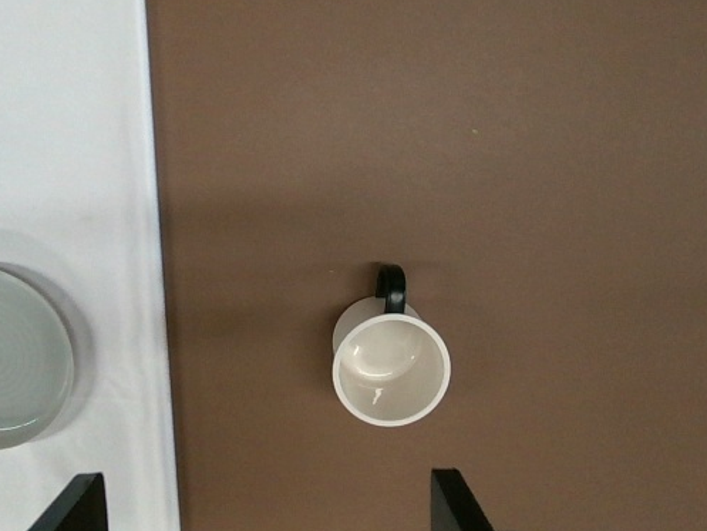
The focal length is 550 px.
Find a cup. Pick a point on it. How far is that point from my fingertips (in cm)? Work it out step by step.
Where the fingertips would meet: at (268, 480), depth ~ 16.4 cm
Cup: at (391, 359), depth ~ 52.4 cm
Forward = object depth - fingertip depth = 52.4 - 16.4 = 36.0 cm
Right of the fingertips ~ 9.3 cm
Down from the fingertips ~ 1.6 cm
Straight-line distance = sqrt(forward**2 + right**2 + down**2) = sqrt(36.0**2 + 9.3**2 + 1.6**2) = 37.2 cm
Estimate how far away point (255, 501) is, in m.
0.561
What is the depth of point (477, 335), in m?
0.521
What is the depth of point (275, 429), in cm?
54.5
